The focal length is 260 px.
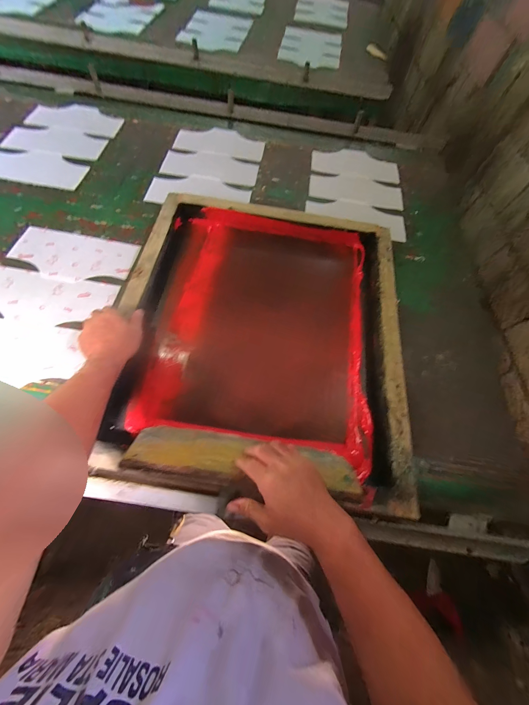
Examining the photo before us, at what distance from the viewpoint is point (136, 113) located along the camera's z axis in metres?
0.991

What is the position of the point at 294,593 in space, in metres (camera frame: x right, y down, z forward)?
(0.041, 0.332, 0.357)

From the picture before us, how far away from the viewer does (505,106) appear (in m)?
1.408

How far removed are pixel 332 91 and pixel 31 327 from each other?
1.624 m

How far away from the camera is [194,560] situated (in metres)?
0.336

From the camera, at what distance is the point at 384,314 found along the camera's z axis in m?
0.615

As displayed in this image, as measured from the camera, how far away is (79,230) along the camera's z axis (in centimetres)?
72.4

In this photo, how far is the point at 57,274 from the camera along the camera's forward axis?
654mm

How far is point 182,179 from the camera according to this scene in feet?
2.785

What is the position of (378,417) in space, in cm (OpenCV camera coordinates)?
(23.2, 13.3, 52.8)

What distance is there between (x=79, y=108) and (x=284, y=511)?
150.8 cm

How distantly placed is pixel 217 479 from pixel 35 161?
113.5cm

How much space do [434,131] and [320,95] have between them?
1307mm

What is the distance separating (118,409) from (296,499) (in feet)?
1.279

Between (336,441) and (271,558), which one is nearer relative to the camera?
(271,558)

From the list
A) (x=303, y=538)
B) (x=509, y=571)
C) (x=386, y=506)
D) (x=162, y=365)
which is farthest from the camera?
(x=509, y=571)

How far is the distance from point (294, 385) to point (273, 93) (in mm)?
1520

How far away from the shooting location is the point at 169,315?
613 mm

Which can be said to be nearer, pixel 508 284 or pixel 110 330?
pixel 110 330

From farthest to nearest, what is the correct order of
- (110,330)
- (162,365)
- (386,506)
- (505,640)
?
(505,640) → (162,365) → (110,330) → (386,506)

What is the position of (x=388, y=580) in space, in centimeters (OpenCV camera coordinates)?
(14.6, 26.9, 30.6)

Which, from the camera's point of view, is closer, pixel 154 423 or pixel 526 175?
pixel 154 423

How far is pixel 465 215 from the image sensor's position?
163.9 cm
